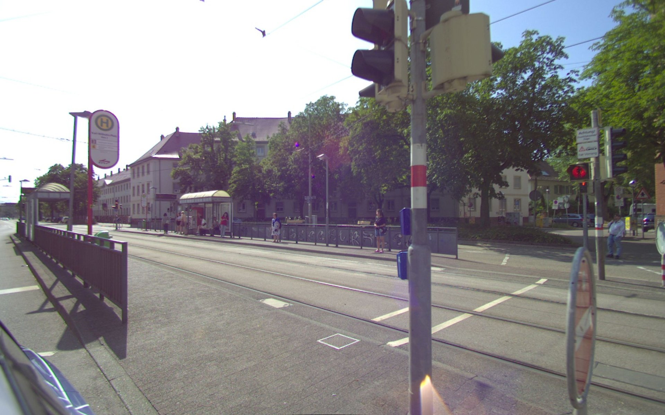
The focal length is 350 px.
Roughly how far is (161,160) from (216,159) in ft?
27.4

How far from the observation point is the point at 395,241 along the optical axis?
13.0 meters

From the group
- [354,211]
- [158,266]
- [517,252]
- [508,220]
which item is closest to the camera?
[158,266]

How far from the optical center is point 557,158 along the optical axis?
17.1 m

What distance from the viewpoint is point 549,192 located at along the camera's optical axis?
183 feet

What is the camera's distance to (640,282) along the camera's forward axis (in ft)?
23.6

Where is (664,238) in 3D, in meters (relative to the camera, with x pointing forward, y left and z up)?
(22.02, -21.50, -1.98)

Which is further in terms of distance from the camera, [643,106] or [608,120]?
[608,120]

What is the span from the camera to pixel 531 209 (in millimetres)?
52924

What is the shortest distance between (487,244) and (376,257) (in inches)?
393

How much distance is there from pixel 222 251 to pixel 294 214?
40.9m

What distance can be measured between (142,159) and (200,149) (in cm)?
1226

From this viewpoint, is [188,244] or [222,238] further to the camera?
[222,238]

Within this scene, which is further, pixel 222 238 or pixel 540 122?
pixel 222 238

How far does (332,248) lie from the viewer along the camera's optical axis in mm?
15907

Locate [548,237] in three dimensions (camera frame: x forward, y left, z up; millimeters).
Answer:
(16917, -10847, -1461)

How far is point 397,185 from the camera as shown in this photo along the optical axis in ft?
101

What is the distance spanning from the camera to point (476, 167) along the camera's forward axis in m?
18.4

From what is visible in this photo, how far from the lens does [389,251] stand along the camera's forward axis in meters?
13.2

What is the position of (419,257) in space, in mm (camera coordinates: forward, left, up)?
(11654, -3102, -1673)

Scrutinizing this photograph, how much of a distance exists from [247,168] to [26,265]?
33976 millimetres

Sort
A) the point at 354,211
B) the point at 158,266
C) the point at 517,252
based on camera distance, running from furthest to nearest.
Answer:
1. the point at 354,211
2. the point at 517,252
3. the point at 158,266

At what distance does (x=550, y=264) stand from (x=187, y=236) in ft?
74.1
